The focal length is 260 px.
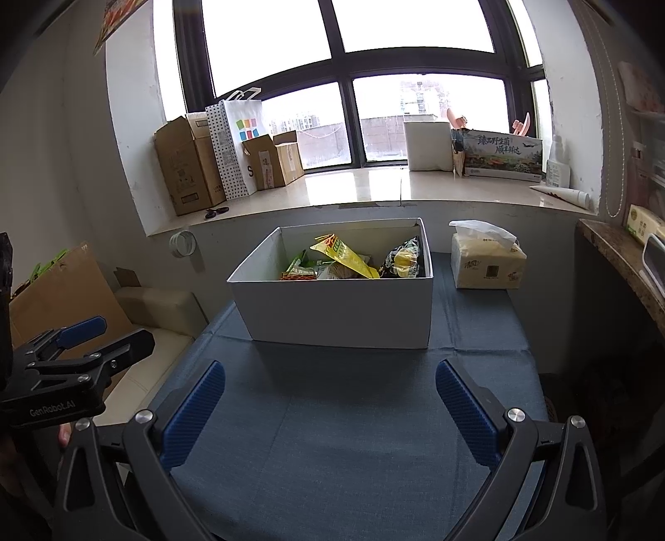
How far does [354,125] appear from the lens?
2.957 ft

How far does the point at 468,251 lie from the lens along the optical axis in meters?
0.39

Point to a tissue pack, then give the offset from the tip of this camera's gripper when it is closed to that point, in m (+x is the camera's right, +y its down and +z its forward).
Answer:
(486, 266), offset (0.281, -0.074, 0.260)

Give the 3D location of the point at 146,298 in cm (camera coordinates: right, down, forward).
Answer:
(-78.7, 4.4, 90.7)

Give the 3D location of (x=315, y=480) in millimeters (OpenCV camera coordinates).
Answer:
(-13, 205, 216)

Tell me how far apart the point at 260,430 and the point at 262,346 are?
0.15 m

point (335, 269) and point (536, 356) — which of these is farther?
point (536, 356)

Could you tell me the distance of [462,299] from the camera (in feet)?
1.34

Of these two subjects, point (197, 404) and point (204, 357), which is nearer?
point (197, 404)

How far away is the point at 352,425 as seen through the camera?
26.8 centimetres

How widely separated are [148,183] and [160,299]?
18.69 inches

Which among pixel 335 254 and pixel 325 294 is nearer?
pixel 325 294

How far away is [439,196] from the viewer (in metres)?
0.51

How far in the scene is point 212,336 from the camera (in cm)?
44.9

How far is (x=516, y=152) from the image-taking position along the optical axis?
0.57 metres

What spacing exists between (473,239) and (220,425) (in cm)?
50.9

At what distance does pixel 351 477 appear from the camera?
0.21 m

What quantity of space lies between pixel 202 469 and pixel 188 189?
3.129ft
